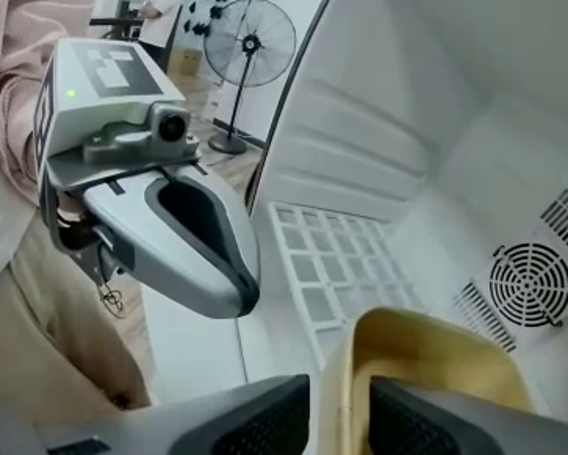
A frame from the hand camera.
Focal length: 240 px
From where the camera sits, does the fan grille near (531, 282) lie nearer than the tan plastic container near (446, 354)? Nope
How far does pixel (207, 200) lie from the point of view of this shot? 0.159 m
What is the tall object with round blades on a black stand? It is a standing fan.
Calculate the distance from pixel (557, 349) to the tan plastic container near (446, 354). 0.135 m
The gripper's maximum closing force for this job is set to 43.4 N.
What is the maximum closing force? The maximum closing force is 43.4 N.
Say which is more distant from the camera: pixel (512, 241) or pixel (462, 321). Pixel (462, 321)
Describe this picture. A gripper holds the edge of a yellowish container inside a white compartment with a vent, while another gripper device with a camera is at the left near a person and a room is visible behind.
